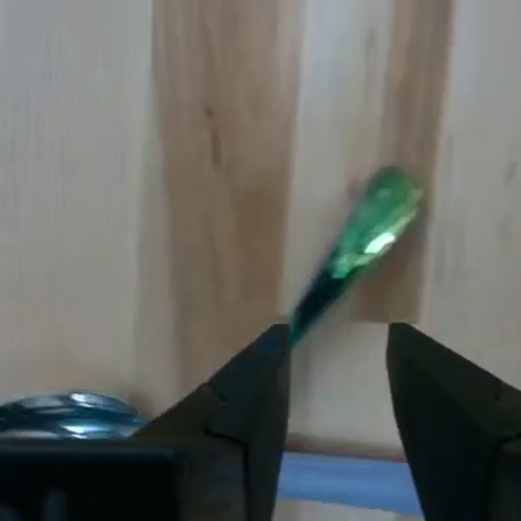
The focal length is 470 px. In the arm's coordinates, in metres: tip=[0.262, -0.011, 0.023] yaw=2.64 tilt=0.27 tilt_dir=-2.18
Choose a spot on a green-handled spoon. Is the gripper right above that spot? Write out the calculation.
Green-handled spoon: pixel (358, 258)
Where the gripper would land: (332, 318)
Error right in the picture ≈ 0.007 m
Error up in the picture ≈ 0.019 m
Picture right, in the arm's axes = (cos(yaw), sin(yaw)) = (cos(2.64), sin(2.64)) = (-0.877, 0.481)
Picture up, in the arm's axes = (-sin(yaw), cos(yaw)) = (-0.481, -0.877)
Move = error right × picture right + error up × picture up = 0.007 × (-0.877, 0.481) + 0.019 × (-0.481, -0.877) = (-0.015, -0.013) m
New position = tip + move = (0.262, -0.011) + (-0.015, -0.013) = (0.247, -0.024) m
Distance to move = √((-0.015)² + (-0.013)²) = 0.01985 m
Lined up (within 0.02 m)? 0.01985 < 0.02, so yes
